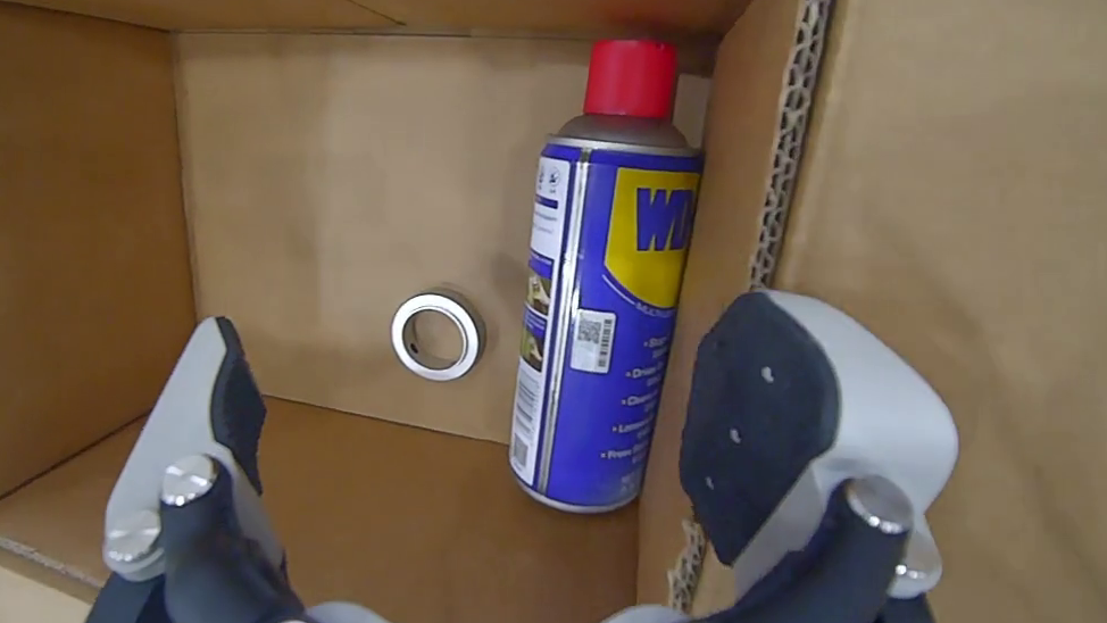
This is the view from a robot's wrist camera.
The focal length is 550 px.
[request] Not the length, the width: how wide is the red cap? Tell me briefly.
[reply] Just about 3.3 cm.
[request] Find the depth of the red cap. Tell me briefly.
[reply] Roughly 20.2 cm from the viewpoint.
